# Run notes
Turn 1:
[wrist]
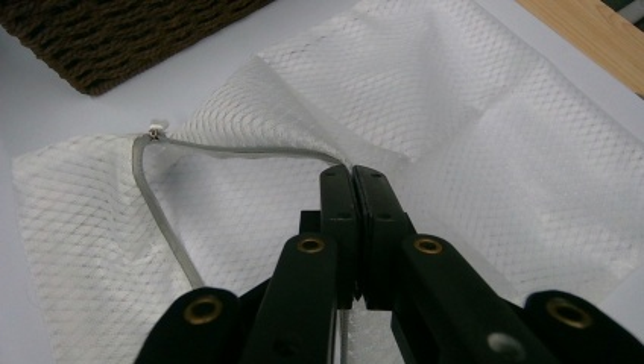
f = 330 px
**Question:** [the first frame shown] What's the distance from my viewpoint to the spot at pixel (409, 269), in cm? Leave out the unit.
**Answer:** 6.9

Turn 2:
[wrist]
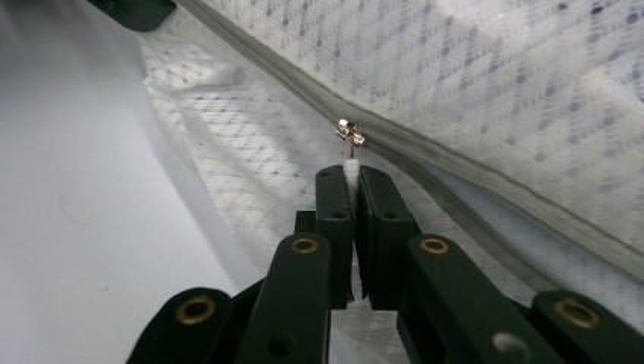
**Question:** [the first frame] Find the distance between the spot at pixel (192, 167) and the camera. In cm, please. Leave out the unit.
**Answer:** 22.6

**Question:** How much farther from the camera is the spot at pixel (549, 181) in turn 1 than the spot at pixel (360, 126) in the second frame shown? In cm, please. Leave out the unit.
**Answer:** 13.2

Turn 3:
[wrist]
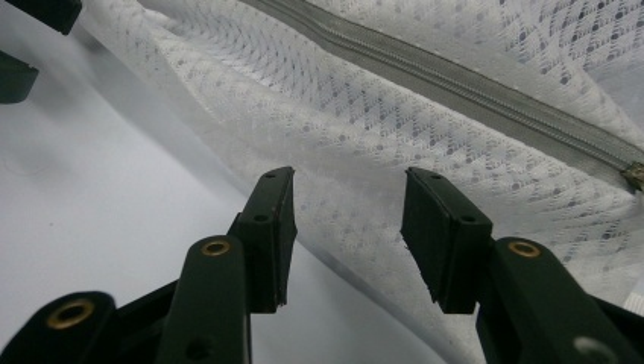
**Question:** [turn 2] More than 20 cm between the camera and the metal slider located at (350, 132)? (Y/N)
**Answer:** N

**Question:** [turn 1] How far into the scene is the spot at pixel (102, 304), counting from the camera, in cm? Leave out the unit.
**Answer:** 19.9

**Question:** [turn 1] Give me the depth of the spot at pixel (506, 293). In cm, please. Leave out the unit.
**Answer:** 20.5

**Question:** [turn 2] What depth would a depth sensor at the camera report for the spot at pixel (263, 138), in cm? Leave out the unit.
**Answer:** 12.8

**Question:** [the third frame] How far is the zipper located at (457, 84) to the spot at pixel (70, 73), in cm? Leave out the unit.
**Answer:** 19.3

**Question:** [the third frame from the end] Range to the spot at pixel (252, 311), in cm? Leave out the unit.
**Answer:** 6.4

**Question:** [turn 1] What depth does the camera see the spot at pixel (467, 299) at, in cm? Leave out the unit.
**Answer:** 5.7

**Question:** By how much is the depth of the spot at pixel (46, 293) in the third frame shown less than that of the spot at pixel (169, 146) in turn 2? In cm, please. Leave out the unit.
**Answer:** 2.7

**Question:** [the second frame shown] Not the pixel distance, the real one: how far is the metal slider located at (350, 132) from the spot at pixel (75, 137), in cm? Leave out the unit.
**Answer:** 13.6

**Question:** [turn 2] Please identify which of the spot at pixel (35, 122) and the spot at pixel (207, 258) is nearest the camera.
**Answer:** spot at pixel (207, 258)

